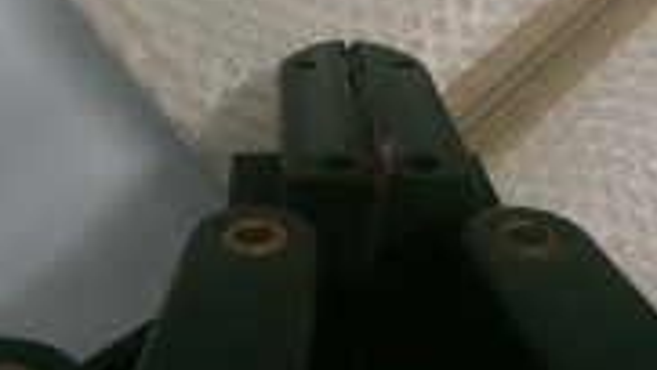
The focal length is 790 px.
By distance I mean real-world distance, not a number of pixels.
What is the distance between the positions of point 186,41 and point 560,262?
0.06 m

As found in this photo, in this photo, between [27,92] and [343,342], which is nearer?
[343,342]

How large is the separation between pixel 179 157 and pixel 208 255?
0.04 metres

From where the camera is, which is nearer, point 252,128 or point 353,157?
point 353,157

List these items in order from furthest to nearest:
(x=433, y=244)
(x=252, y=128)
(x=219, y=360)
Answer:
(x=252, y=128), (x=433, y=244), (x=219, y=360)

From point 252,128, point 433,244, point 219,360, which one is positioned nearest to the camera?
point 219,360

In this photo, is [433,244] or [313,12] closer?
[433,244]

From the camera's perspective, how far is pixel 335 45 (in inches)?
3.90

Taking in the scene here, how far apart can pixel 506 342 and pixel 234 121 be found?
0.154ft

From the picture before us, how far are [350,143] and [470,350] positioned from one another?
0.074ft

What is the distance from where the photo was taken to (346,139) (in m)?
0.08

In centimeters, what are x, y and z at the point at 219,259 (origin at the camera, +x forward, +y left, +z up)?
(6.8, 0.9, -0.6)

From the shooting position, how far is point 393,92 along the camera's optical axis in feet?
0.29

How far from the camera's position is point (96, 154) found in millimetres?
110

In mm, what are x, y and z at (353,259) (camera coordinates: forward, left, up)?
(78, -2, -7)

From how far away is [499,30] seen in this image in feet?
0.36

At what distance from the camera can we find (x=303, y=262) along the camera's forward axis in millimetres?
68

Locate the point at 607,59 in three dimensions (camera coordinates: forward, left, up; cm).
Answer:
(12.0, -4.2, 1.9)

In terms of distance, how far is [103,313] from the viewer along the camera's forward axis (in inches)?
4.16

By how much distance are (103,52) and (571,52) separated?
0.07 m

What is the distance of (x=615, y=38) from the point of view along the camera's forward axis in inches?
4.77

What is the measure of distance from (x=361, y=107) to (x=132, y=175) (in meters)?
0.04

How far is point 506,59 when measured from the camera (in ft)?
0.36
